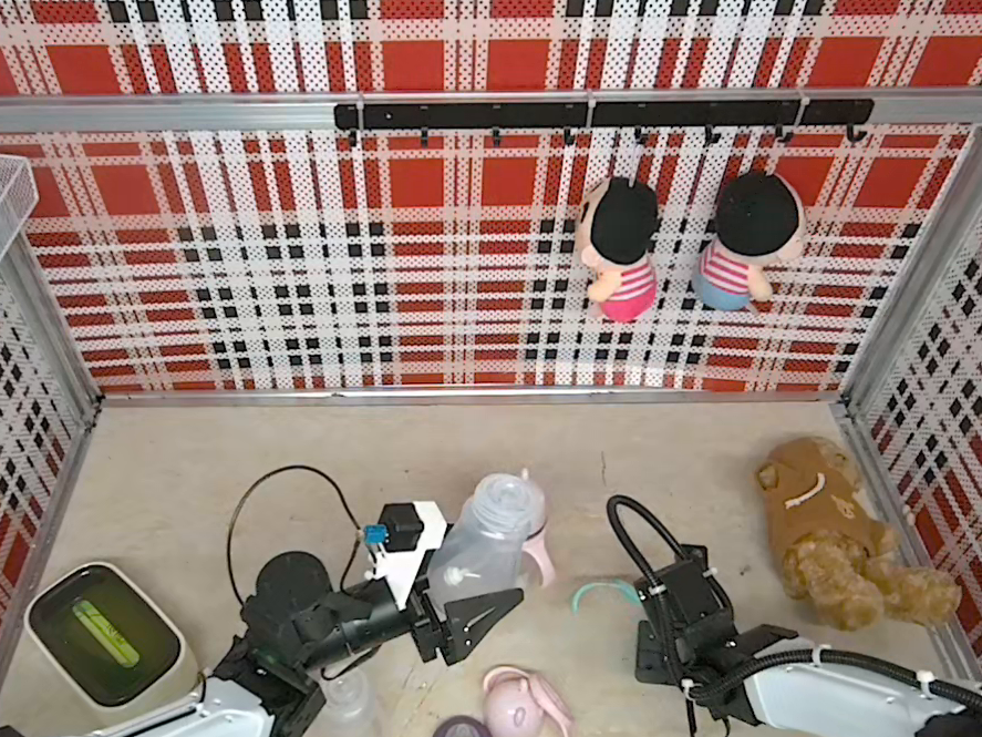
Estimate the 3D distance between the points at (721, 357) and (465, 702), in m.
0.681
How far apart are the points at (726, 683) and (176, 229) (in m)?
0.859
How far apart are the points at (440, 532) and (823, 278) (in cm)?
78.3
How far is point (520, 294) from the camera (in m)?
1.167
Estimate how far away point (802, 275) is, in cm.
112.8
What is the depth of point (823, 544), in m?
0.954
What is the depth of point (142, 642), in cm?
90.3
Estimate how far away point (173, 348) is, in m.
1.232
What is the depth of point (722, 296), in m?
1.031
